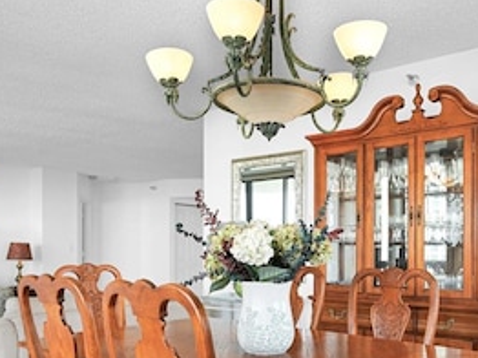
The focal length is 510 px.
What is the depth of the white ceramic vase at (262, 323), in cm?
176.2
